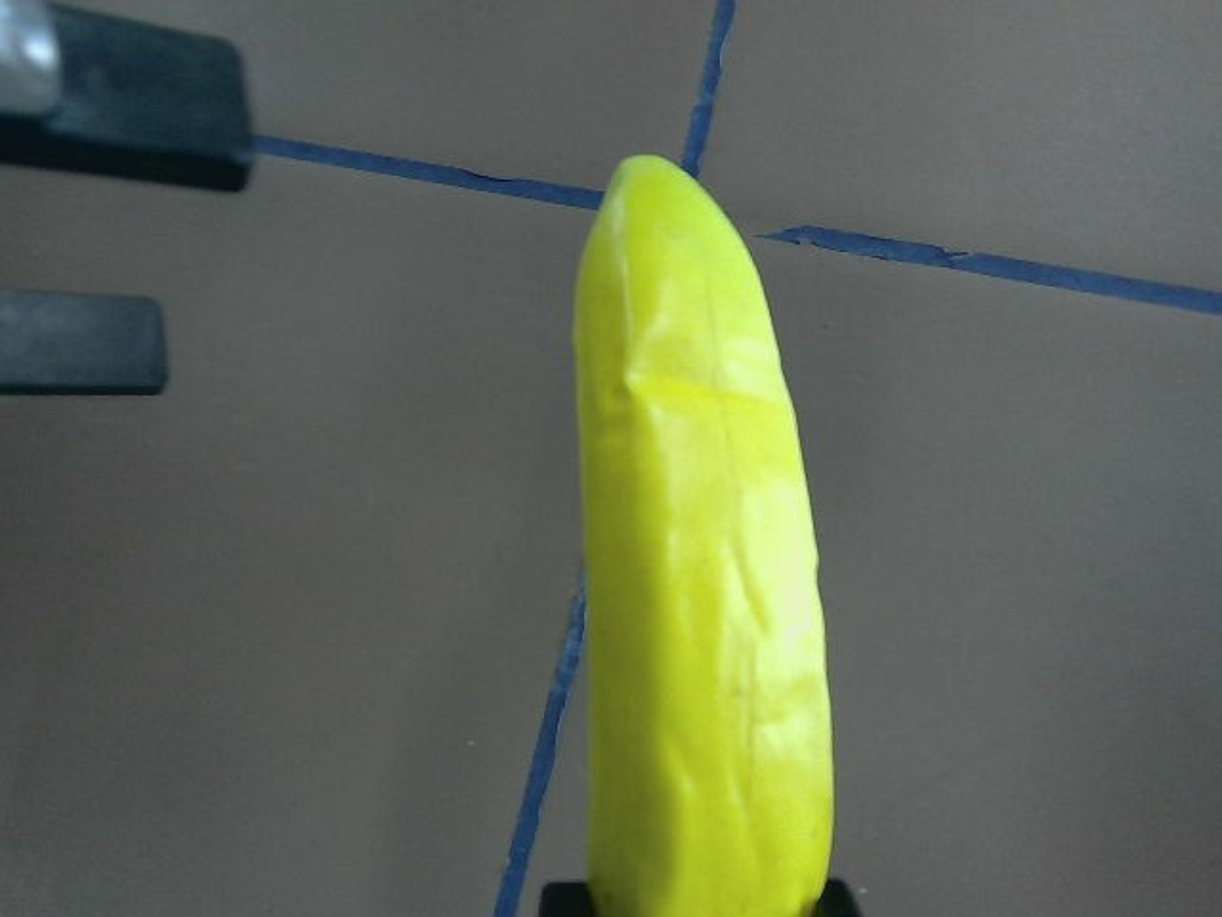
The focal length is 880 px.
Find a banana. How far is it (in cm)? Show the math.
Location: (711, 715)
Edge pixels: (584, 540), (813, 534)
Size in the image = sqrt((813 - 584)^2 + (540 - 534)^2) = 229 px
Real size ≈ 3.4 cm
Depth = focal length * real size / size in the image = 880 * 3.4 / 229 = 13.1 cm
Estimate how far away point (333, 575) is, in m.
0.427
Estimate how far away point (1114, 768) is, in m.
0.362
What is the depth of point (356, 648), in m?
0.419
